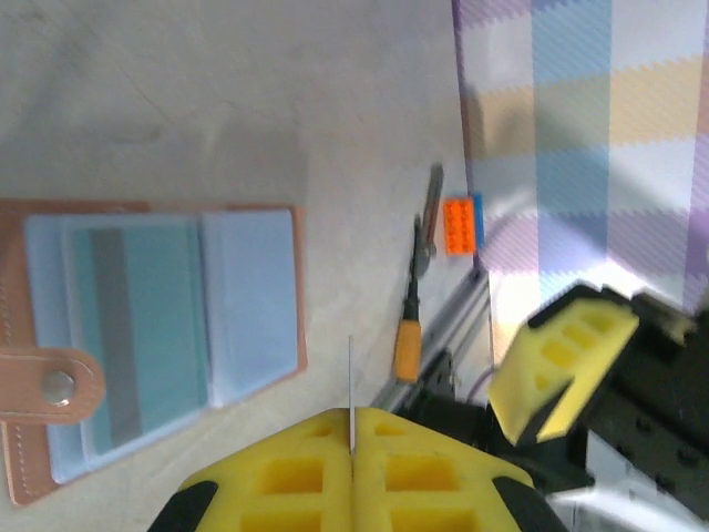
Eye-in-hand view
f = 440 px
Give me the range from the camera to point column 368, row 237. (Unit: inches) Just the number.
13.9

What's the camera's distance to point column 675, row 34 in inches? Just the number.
19.0

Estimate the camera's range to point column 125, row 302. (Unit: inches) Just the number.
6.6

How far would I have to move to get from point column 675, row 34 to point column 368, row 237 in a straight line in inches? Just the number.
17.4

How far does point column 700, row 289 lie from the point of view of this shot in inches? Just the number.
21.8

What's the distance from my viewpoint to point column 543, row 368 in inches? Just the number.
5.7

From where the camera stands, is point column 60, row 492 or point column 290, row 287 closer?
point column 60, row 492

